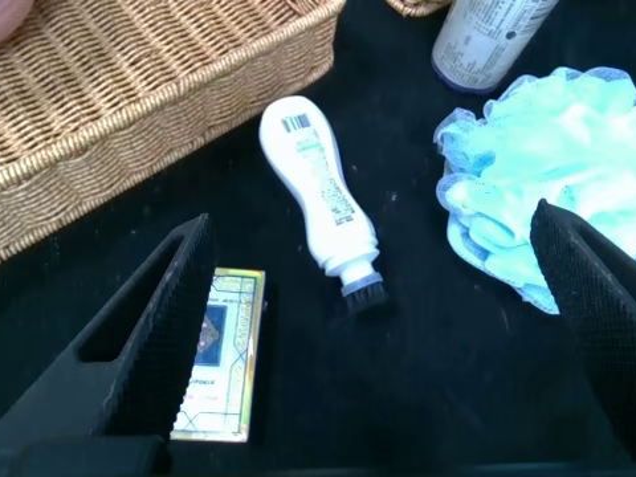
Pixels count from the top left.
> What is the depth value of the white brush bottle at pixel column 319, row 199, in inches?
10.5 inches
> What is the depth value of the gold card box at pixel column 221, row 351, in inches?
9.7 inches
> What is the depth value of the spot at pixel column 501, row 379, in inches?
10.6 inches
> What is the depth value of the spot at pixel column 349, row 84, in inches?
13.3 inches
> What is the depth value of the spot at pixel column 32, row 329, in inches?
10.2 inches
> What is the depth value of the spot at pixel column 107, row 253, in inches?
11.0 inches
